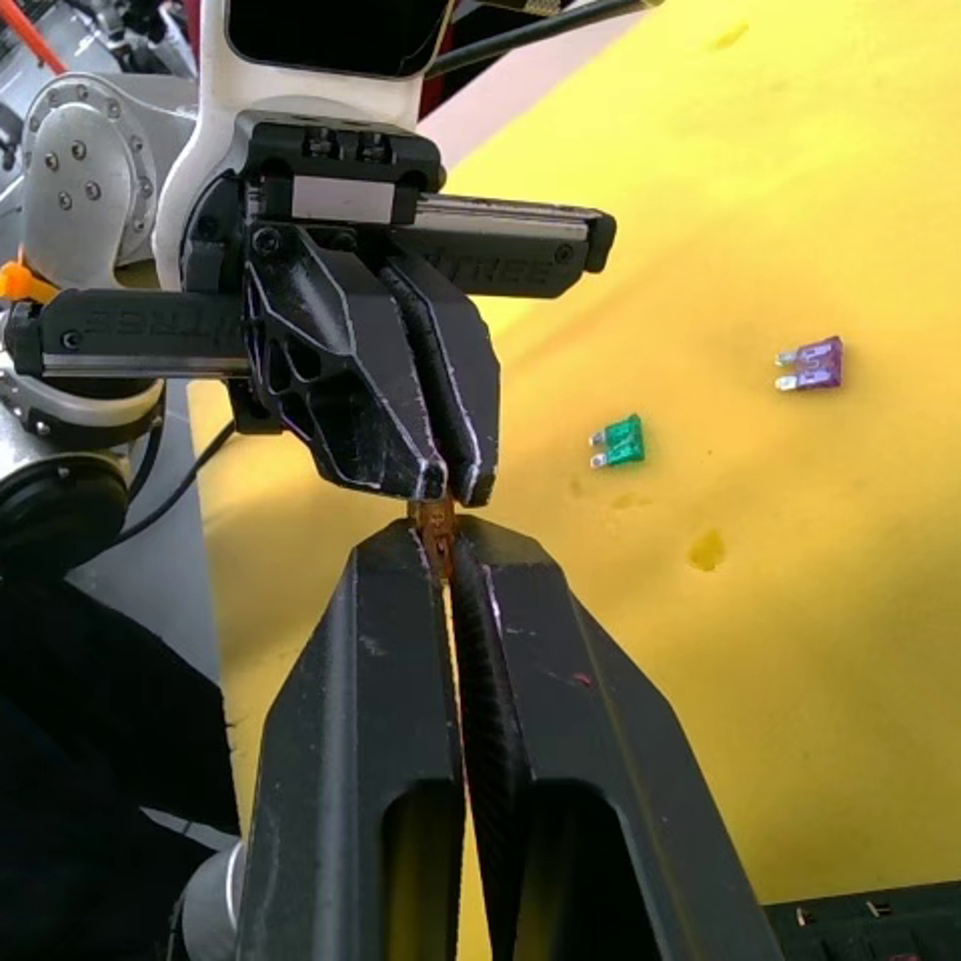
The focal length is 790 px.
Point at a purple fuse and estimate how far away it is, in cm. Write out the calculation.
Position in the image: (809, 367)
Edge pixels: (778, 367), (842, 361)
Size in the image = sqrt((842 - 778)**2 + (367 - 361)**2) = 64 px
Real size ~ 2.0 cm
Distance = focal length * real size / size in the image = 790 * 2.0 / 64 = 24.7 cm
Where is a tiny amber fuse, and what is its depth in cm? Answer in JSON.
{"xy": [437, 521], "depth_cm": 8.8}
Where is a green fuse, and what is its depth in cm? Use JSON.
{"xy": [621, 439], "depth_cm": 27.6}
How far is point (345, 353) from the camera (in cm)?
10.9
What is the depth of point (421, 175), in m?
0.156
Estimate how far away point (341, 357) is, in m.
0.110
